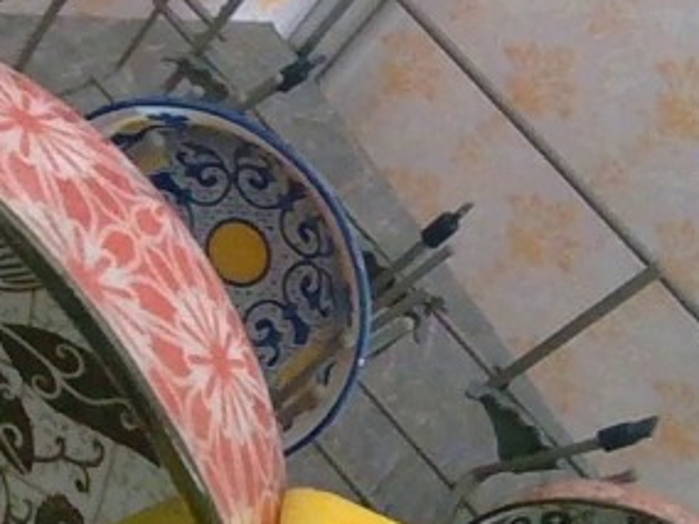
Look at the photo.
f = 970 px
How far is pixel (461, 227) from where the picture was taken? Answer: ~0.653 m
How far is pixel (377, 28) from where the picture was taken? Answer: ~0.661 m
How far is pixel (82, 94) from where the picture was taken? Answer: ~0.469 m
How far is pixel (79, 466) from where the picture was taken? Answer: ~0.121 m
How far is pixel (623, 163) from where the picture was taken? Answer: ~0.585 m
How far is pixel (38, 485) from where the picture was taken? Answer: ~0.124 m
